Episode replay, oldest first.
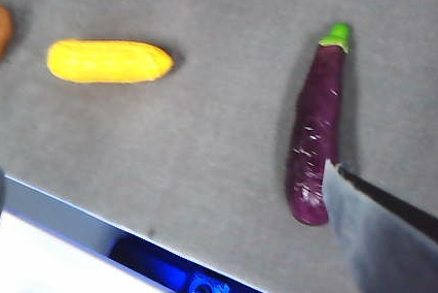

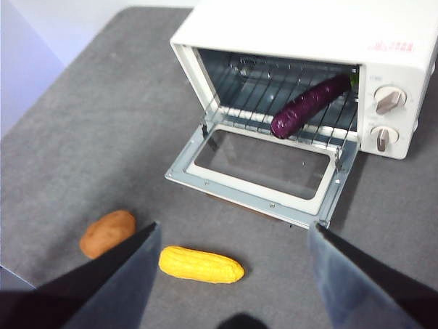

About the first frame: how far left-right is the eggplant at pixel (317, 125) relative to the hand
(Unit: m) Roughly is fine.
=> right by 0.11
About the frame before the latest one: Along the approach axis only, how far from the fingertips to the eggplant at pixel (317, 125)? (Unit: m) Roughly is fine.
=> 0.21
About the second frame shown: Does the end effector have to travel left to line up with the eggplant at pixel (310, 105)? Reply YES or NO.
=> NO
